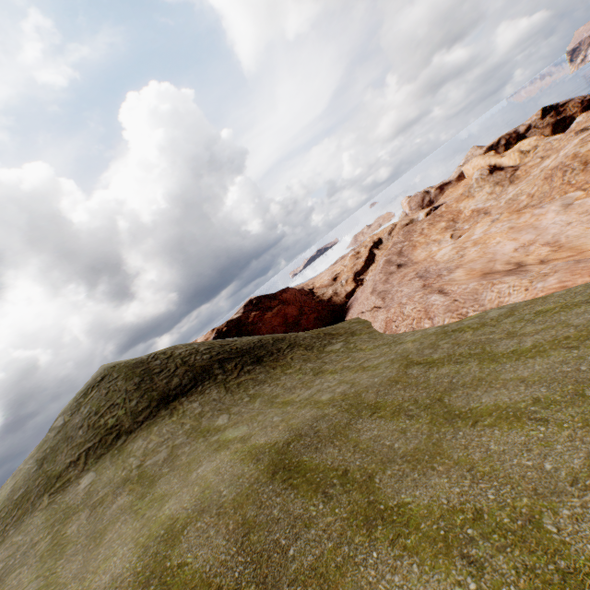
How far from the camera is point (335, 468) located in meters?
6.96

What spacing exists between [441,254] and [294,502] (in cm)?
2317

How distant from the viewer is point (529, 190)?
26469 mm

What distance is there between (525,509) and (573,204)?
2125cm

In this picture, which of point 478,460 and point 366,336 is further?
point 366,336

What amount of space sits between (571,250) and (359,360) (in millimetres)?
11877

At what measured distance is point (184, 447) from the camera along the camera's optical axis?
13.6 meters

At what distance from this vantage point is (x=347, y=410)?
9625 millimetres

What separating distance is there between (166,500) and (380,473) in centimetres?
713

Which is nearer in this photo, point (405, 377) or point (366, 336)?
point (405, 377)

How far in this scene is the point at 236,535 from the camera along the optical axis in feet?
19.3

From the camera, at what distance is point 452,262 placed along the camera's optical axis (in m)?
21.7

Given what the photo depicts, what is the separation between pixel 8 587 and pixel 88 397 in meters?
12.0

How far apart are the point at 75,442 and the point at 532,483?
2151cm

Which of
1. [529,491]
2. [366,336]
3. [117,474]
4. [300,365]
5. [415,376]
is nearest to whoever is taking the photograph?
[529,491]

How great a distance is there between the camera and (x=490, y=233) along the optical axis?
21.8m

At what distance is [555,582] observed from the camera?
3.07 metres

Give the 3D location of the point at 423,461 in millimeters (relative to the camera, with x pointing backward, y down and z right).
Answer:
(-6012, 3391, 2621)

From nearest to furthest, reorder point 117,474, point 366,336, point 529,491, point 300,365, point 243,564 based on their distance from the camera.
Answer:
point 529,491, point 243,564, point 117,474, point 300,365, point 366,336

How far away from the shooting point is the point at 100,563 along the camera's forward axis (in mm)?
7609

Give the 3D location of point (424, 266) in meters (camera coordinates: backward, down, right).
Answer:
(-24.72, -2.36, 10.85)

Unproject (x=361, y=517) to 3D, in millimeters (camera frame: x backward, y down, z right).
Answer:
(-5309, 4006, 1203)

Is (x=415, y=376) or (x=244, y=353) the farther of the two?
(x=244, y=353)
